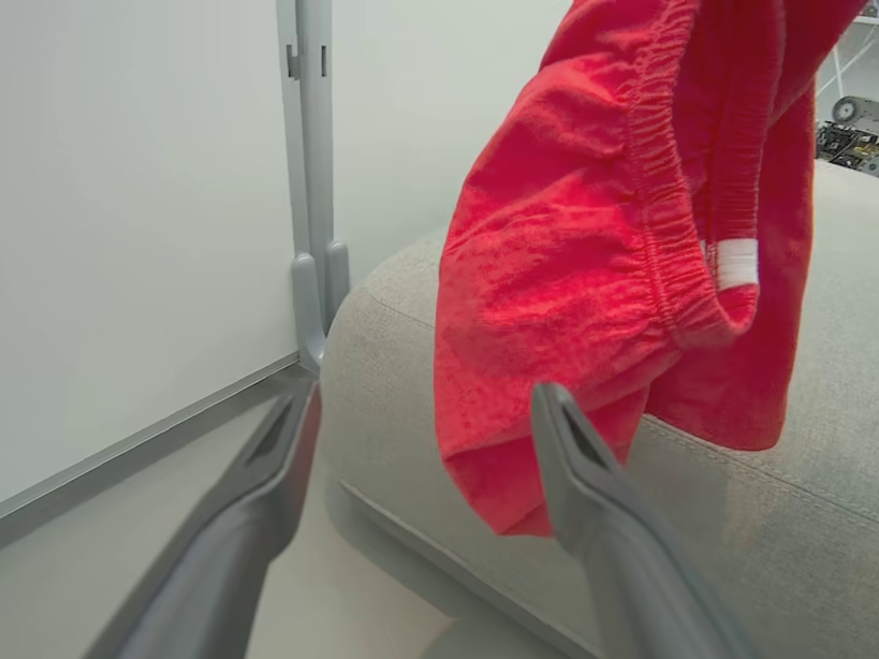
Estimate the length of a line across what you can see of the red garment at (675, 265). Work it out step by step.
True size ≈ 14.4 cm
Endpoints: (452, 223), (802, 289)
Apparent size = √((802 − 452)² + (289 − 223)²) = 356 px
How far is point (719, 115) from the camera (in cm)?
18.8
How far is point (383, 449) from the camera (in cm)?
48.9
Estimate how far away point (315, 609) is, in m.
0.565
